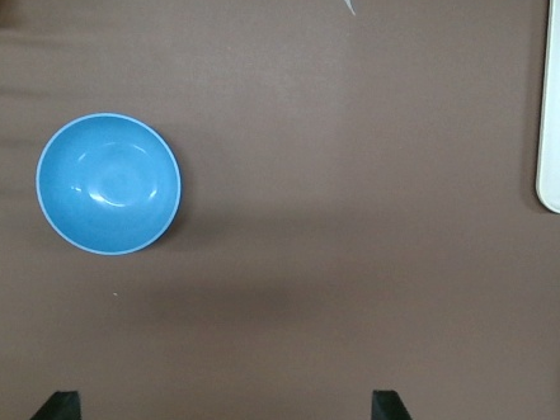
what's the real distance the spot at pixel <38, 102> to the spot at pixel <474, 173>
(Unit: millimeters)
About 465 millimeters.
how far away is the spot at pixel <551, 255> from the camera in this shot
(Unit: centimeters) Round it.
About 57 centimeters.
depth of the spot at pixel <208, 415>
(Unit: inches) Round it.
About 22 inches.
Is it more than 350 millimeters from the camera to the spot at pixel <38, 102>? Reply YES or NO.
YES.
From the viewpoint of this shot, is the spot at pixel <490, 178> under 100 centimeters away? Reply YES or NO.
YES.
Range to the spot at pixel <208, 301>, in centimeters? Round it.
About 54 centimeters.
